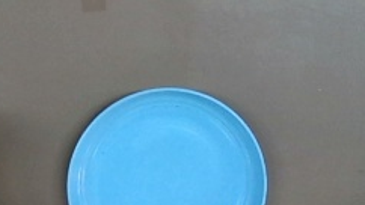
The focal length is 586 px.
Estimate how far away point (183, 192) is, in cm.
59.9
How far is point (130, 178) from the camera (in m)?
0.595
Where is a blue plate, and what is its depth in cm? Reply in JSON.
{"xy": [166, 184], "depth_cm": 59.8}
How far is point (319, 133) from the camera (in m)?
0.604
